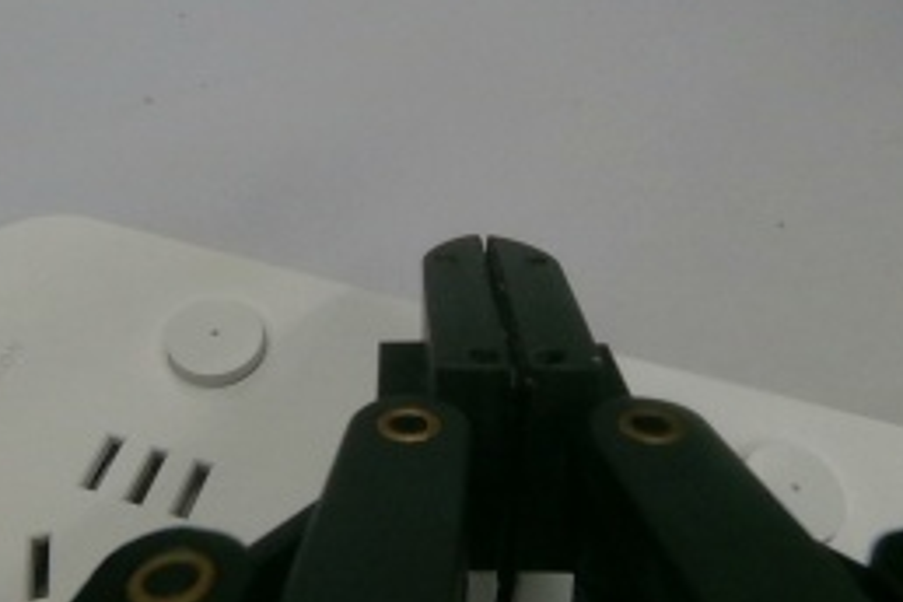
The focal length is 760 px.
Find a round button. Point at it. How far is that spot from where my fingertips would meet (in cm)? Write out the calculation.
Where the fingertips would meet: at (471, 313), depth: about 11.4 cm
Round button: at (215, 344), depth: about 11.0 cm
Forward = object depth - fingertip depth = 11.0 - 11.4 = -0.4 cm
Right of the fingertips: about -3.7 cm
Down from the fingertips: about 0.4 cm
Distance = sqrt(forward^2 + right^2 + down^2) = sqrt((-0.4)^2 + (-3.7)^2 + 0.4^2) = 3.7 cm
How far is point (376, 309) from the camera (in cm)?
11.9
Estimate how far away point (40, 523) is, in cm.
9.4
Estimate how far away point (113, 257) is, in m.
0.121
